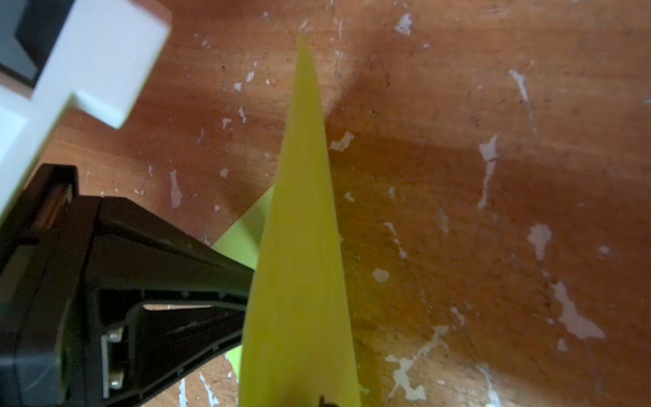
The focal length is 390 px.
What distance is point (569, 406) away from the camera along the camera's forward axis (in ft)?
0.396

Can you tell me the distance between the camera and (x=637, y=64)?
4.47 inches

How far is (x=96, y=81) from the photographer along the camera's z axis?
0.094 metres

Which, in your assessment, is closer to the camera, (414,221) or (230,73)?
(414,221)

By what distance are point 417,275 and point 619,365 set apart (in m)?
0.057

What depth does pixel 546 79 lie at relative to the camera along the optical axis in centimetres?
12.4

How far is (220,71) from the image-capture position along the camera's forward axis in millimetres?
188

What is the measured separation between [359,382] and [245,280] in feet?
0.188

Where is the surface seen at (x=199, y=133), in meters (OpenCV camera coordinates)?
(-0.066, -0.034, 0.196)

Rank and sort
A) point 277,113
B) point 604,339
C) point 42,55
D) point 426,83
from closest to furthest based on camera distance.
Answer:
point 42,55, point 604,339, point 426,83, point 277,113

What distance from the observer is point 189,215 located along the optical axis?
200mm

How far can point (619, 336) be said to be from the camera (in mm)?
115

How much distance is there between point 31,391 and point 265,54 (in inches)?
5.67

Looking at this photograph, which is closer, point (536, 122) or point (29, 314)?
point (29, 314)

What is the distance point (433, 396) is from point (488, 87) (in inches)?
3.86

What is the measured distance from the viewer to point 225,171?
0.187 meters

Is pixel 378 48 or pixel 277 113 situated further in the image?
pixel 277 113

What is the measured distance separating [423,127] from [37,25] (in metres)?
0.118

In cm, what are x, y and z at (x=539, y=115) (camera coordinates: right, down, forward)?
(6.3, -2.4, 12.4)

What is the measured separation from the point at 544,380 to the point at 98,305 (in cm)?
13.8

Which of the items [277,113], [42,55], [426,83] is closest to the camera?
[42,55]

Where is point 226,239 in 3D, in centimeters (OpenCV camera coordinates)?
(-4.9, 1.6, 18.6)

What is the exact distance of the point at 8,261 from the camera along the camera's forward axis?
104 millimetres
